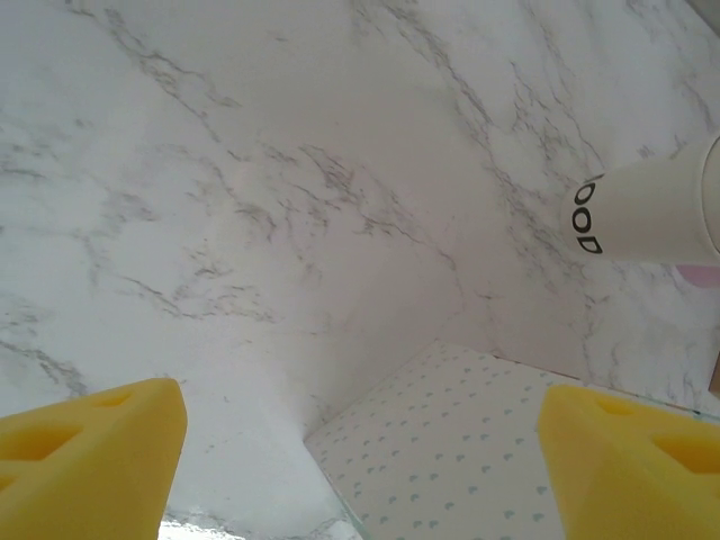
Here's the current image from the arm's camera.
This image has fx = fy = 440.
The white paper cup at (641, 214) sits 0.267 m from the gripper's fingertips.
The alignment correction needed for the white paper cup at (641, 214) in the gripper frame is 0.178 m right and 0.033 m down.
